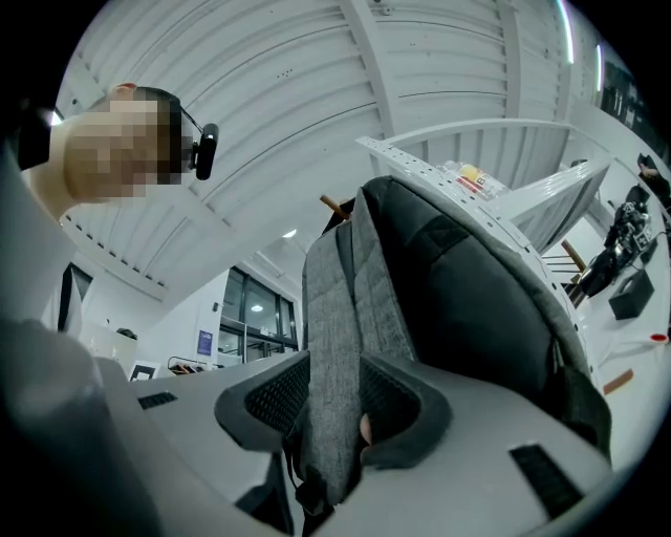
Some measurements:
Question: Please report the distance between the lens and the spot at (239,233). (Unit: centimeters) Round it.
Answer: Around 150 cm

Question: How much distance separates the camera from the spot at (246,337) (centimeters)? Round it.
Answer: Around 363 cm

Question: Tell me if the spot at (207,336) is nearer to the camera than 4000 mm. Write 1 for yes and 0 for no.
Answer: 1

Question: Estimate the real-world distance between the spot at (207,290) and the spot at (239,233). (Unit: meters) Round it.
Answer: Around 2.23 m

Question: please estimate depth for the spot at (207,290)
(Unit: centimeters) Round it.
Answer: Around 275 cm

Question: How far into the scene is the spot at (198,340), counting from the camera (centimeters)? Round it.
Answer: Around 218 cm

